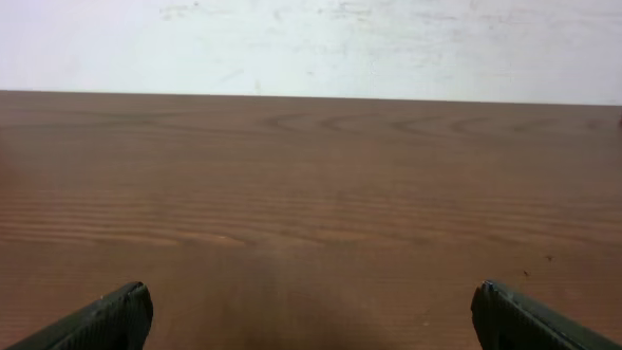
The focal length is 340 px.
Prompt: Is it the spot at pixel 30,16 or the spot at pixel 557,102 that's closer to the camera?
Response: The spot at pixel 30,16, I think.

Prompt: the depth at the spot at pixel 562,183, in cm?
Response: Estimated at 42.2 centimetres.

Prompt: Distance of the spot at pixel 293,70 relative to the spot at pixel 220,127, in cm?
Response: 16.6 centimetres

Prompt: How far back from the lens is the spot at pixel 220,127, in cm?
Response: It's 50.9 centimetres away.

